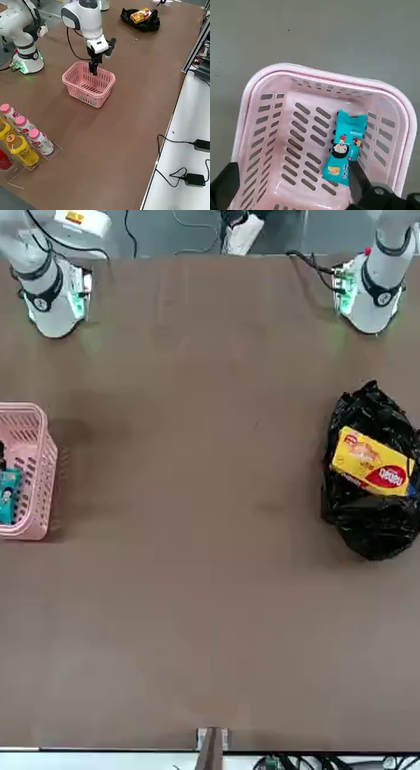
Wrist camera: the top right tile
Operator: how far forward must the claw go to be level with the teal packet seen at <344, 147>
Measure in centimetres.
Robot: About 16.4 centimetres along the axis.
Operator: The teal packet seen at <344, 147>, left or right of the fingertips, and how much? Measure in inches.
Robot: Best guess: 3.0 inches right.
